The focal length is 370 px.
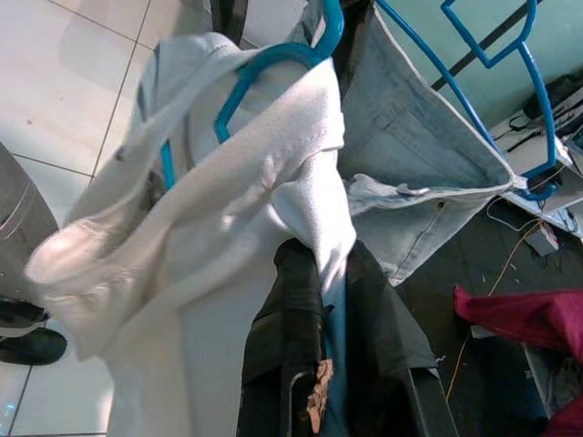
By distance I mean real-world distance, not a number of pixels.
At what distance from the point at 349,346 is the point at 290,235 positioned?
0.030m

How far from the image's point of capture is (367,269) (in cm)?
7.9

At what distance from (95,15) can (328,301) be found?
49.41 inches

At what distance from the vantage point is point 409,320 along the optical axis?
0.069m

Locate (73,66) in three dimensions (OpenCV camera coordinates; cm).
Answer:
(-56.0, -38.1, 93.8)

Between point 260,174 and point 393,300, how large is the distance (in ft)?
0.178

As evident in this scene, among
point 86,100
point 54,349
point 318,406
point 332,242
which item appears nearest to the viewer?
point 318,406

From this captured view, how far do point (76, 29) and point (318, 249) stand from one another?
1190 mm

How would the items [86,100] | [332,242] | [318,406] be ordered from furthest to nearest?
1. [86,100]
2. [332,242]
3. [318,406]

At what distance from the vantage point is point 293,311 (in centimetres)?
6.8

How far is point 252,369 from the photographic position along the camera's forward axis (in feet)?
0.213

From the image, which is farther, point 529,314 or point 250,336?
point 529,314

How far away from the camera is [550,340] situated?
0.967 m

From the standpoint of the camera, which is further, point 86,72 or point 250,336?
point 86,72

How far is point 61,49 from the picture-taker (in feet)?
3.083

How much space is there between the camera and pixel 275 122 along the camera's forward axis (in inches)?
3.62

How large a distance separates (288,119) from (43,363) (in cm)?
76.3

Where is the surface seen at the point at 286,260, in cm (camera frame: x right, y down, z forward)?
(-0.1, 1.0, 7.9)

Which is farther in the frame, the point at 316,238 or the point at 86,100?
the point at 86,100

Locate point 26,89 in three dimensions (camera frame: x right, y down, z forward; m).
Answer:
(-0.624, -0.294, 0.863)

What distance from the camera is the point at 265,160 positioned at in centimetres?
10.2

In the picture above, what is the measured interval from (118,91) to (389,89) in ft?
2.849

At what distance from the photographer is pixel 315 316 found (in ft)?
0.222
